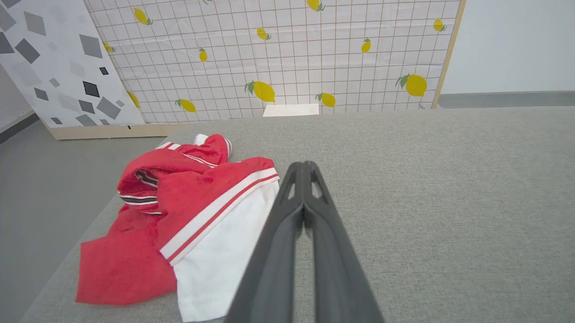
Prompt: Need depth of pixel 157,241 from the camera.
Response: I'd say 19.9 centimeters.

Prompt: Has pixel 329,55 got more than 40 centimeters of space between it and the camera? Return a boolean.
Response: True

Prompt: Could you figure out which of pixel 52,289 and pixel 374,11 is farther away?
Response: I'd go with pixel 374,11.

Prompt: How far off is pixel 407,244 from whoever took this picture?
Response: I'd estimate 21.5 centimeters.

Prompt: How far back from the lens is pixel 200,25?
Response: The depth is 77.9 centimeters.

